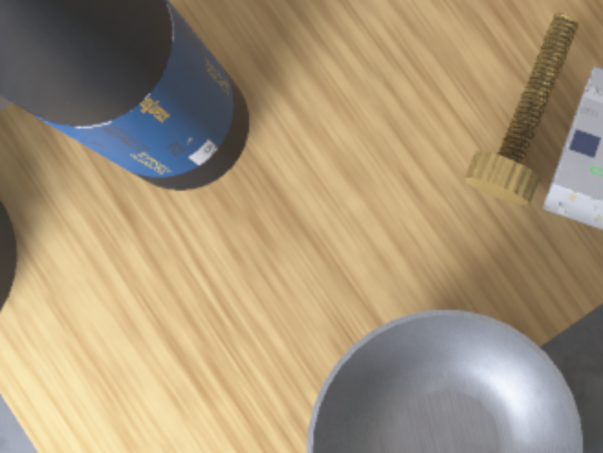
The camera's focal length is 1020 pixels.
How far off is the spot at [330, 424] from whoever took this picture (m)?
About 0.533 meters.
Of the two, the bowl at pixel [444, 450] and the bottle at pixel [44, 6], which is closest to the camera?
The bottle.
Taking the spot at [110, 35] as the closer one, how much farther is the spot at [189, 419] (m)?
About 0.175 meters.
